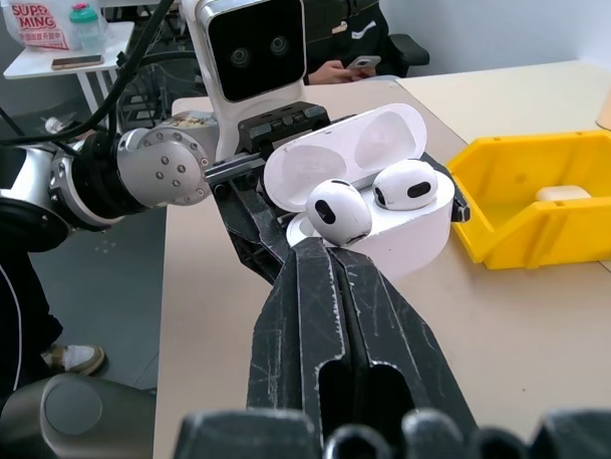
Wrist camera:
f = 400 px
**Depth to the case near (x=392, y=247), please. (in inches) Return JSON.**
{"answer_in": 4.6}

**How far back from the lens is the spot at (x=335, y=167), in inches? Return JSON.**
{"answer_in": 4.8}

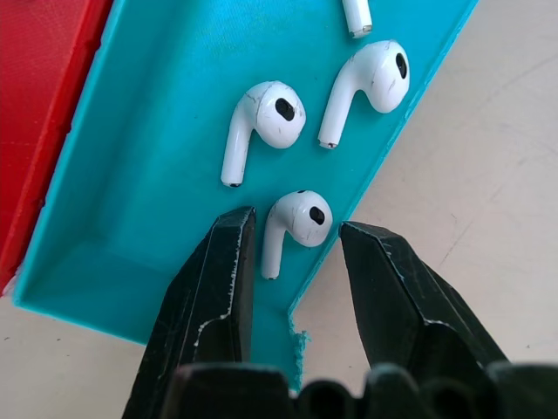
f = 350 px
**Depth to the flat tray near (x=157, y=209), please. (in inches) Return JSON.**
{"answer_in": 3.9}

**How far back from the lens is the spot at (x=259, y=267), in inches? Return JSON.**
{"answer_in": 4.4}

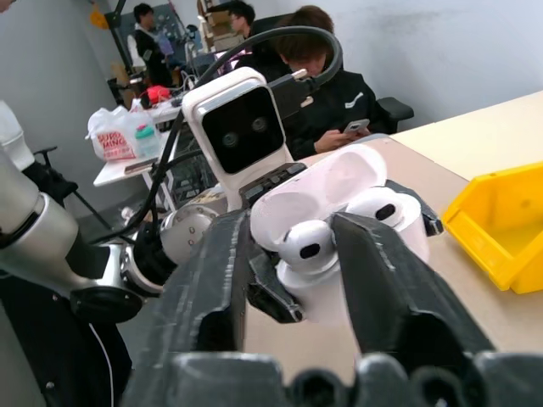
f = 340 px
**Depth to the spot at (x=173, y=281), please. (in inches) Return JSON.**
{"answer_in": 2.5}

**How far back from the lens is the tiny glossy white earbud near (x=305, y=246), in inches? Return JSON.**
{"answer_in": 4.5}

